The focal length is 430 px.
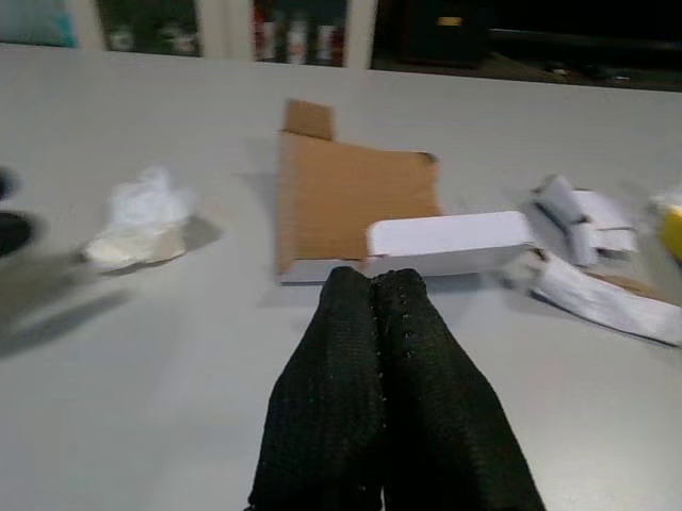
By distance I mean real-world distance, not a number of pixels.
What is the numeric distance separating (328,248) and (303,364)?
239 millimetres

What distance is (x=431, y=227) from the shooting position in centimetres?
23.5

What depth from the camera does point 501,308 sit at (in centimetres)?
27.8

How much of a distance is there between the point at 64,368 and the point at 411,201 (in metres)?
0.267

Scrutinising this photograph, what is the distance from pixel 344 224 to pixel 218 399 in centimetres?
16.5

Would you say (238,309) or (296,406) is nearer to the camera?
(296,406)

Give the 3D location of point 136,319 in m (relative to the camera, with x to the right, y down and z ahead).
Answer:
(-0.116, 0.038, 0.243)

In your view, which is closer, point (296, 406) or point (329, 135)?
point (296, 406)

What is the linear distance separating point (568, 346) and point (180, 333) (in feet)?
0.740

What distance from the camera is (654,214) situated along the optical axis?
391 mm

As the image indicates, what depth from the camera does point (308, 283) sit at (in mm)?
278

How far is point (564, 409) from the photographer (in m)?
0.222

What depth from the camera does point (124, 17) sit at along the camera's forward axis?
1022 mm

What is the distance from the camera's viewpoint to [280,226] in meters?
0.315

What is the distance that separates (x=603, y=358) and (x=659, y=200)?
22.1cm

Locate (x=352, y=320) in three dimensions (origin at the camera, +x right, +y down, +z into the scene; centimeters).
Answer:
(0.2, 1.1, 7.1)

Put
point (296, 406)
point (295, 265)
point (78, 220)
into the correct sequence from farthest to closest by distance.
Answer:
point (78, 220) → point (295, 265) → point (296, 406)

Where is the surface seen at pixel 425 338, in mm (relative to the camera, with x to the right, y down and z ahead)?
(14, 14, 70)

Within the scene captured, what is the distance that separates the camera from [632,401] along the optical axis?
23.0 cm

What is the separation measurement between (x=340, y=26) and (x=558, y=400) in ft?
3.476

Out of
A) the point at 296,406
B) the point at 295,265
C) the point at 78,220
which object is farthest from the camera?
the point at 78,220

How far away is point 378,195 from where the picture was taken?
0.361m
